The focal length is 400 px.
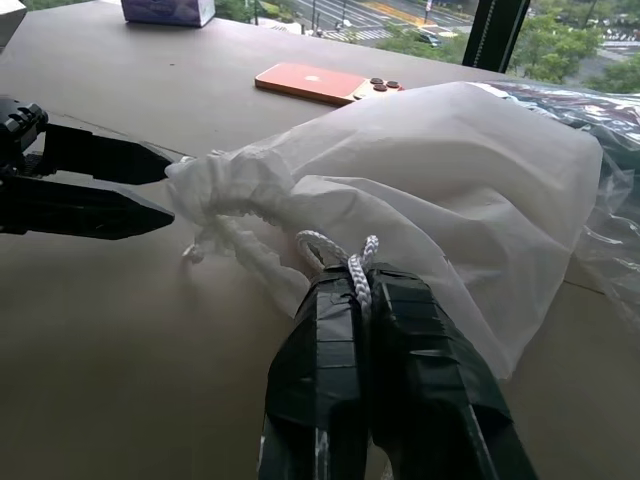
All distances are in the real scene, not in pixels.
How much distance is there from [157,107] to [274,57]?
0.237 m

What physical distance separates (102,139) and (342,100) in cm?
27.6

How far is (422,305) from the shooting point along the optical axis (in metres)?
0.071

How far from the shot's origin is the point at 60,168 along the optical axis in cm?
21.9

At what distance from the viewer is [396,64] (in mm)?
576

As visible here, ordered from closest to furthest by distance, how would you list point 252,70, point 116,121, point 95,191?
point 95,191, point 116,121, point 252,70

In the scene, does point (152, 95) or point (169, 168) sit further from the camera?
point (152, 95)

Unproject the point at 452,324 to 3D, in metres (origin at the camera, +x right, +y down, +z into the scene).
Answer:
(0.024, 0.015, 0.070)

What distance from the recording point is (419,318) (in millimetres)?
67

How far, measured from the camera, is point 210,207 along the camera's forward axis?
0.522 ft

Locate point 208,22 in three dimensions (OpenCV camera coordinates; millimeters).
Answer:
(-188, -384, 689)

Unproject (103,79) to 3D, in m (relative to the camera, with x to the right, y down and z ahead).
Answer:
(-0.242, -0.183, 0.446)

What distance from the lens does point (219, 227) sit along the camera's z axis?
164 millimetres

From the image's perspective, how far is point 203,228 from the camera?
170 millimetres

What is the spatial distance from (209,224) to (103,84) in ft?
1.207

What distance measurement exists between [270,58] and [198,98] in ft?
0.612

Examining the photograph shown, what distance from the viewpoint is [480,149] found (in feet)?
0.671

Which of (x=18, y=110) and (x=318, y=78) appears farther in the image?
(x=318, y=78)

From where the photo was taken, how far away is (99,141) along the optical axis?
0.218 meters

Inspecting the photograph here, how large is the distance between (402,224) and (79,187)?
14.7 centimetres

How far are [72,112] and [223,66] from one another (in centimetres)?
20.5

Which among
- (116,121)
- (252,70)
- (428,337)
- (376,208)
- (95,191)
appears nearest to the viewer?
(428,337)

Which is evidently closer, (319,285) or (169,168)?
(319,285)
